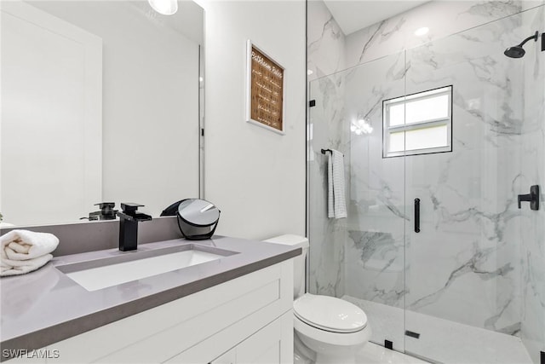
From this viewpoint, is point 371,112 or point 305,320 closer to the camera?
point 305,320

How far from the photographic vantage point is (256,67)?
62.9 inches

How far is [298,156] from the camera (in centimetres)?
210

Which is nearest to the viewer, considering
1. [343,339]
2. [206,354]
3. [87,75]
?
[206,354]

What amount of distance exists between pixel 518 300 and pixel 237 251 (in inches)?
82.2

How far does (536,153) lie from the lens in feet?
5.23

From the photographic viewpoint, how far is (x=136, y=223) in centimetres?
89

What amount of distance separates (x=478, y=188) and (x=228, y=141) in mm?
1750

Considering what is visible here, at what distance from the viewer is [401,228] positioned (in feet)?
6.98

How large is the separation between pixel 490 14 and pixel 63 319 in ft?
10.1

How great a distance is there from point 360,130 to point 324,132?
31 cm

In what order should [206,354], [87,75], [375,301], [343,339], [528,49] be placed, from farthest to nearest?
1. [375,301]
2. [528,49]
3. [343,339]
4. [87,75]
5. [206,354]

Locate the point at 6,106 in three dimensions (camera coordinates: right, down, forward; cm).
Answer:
(-68, -19, 70)

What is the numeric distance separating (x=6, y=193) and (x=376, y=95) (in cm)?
232

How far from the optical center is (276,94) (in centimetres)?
180

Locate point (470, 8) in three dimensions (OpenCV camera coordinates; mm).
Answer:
(1631, -1431, 2256)

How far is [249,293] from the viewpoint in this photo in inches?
29.5

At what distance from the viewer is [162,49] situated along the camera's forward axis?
1.10m

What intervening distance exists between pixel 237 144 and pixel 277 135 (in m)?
0.44

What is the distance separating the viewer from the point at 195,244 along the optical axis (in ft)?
3.29

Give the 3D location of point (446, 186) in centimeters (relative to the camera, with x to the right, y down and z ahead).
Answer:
(127, 3, 200)

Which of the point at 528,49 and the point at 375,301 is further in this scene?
the point at 375,301

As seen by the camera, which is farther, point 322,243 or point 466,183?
point 322,243
